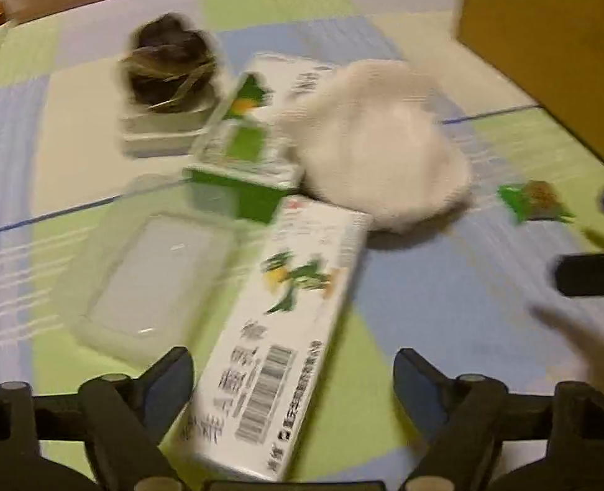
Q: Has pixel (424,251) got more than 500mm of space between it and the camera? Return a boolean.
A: False
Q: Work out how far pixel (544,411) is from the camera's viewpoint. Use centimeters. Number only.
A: 8.4
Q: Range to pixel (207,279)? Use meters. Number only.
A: 0.212
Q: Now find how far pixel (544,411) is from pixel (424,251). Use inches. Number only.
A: 5.8
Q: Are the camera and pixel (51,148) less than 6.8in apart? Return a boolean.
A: False
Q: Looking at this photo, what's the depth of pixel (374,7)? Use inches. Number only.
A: 16.4
